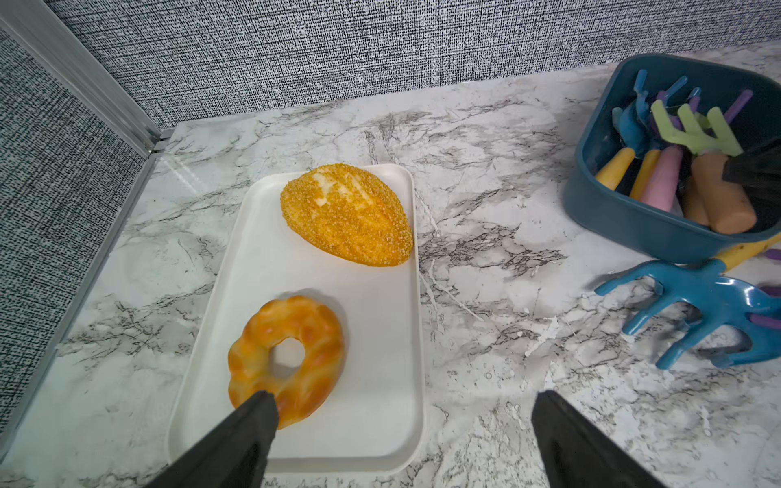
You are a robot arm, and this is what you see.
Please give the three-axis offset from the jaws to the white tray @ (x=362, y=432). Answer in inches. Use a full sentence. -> Relative to the jaws and in their own frame, the white tray @ (x=362, y=432) is 1.2 in left, 5.5 in down and 2.9 in forward.
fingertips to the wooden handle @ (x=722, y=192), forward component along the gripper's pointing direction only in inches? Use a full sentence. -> In the gripper's forward direction, the gap from the tips to the wooden handle @ (x=722, y=192) measures 6.7 in.
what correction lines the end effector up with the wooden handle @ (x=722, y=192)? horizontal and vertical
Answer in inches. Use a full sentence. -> Before approaching the wooden handle @ (x=722, y=192), the arm must first move 11.1 in right and 0.9 in up.
